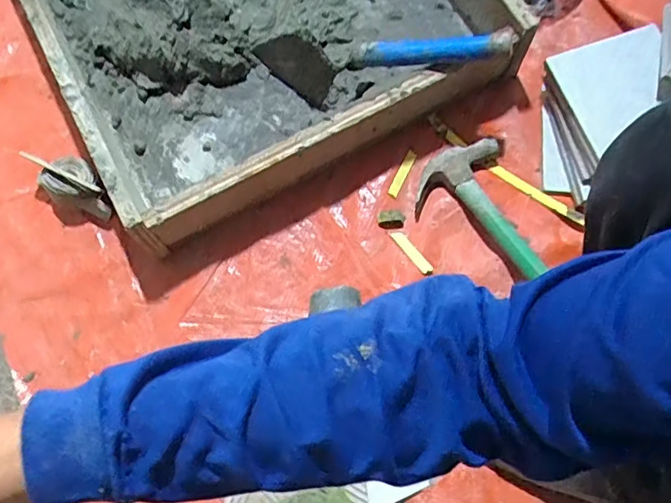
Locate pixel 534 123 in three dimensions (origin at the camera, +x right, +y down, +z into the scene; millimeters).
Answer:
(253, -162, 698)

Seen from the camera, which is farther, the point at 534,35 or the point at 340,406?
the point at 534,35

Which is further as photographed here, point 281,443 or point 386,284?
point 386,284

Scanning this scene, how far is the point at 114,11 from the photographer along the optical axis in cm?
69.1

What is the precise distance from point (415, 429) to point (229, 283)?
425 mm

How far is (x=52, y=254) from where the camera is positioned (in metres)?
0.667

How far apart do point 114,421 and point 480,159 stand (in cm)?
56.6

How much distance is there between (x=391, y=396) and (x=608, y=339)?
0.097 meters

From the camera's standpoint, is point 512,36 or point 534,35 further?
point 534,35

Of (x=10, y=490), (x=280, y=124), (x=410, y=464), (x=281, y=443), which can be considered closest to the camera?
(x=10, y=490)

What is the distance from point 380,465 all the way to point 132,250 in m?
0.496

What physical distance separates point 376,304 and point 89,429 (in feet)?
0.484

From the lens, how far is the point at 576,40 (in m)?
0.781

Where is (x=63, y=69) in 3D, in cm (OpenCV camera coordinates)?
(-30.8, -20.6, 62.1)

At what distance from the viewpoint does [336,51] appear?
28.08 inches

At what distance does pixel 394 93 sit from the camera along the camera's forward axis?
628mm

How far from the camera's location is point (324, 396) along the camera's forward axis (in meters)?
0.253

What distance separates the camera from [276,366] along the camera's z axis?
254 mm

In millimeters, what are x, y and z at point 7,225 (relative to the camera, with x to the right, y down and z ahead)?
(-404, -33, 677)

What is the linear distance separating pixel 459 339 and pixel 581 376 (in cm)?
5.6

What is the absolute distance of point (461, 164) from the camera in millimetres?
664

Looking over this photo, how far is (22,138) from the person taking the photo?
0.710m

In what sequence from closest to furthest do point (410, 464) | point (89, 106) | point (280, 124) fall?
1. point (410, 464)
2. point (89, 106)
3. point (280, 124)
